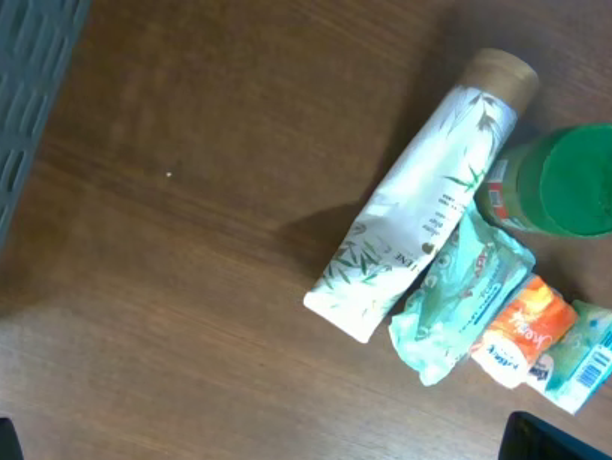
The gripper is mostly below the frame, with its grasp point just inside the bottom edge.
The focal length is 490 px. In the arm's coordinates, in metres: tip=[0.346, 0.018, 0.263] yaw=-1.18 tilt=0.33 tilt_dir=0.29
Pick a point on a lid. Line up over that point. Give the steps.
Lid: at (594, 179)
Going straight down, the gripper lands at: (250, 270)
Offset right in the image ≈ 0.199 m
Offset up in the image ≈ 0.066 m
Image right, in the arm's axes = (cos(yaw), sin(yaw)) = (cos(-1.18), sin(-1.18)) = (0.381, -0.925)
Image up, in the arm's axes = (-sin(yaw), cos(yaw)) = (0.925, 0.381)
Move = offset right · image right + offset up · image up = 0.199 · (0.381, -0.925) + 0.066 · (0.925, 0.381) = (0.137, -0.159) m
Target = tip + move = (0.346, 0.018) + (0.137, -0.159) = (0.483, -0.141) m
Distance to move = √(0.137² + (-0.159)²) = 0.210 m
Lined up to begin with (within 0.02 m)? 0.210 ≥ 0.02, so no
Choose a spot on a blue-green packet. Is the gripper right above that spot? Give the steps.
Blue-green packet: at (481, 267)
Going straight down, the gripper lands at: (250, 270)
Offset right in the image ≈ 0.156 m
Offset up in the image ≈ 0.008 m
Image right, in the arm's axes = (cos(yaw), sin(yaw)) = (cos(-1.18), sin(-1.18)) = (0.381, -0.925)
Image up, in the arm's axes = (-sin(yaw), cos(yaw)) = (0.925, 0.381)
Move = offset right · image right + offset up · image up = 0.156 · (0.381, -0.925) + 0.008 · (0.925, 0.381) = (0.067, -0.141) m
Target = tip + move = (0.346, 0.018) + (0.067, -0.141) = (0.413, -0.123) m
Distance to move = √(0.067² + (-0.141)²) = 0.156 m
Lined up (within 0.02 m)? 0.156 ≥ 0.02, so no
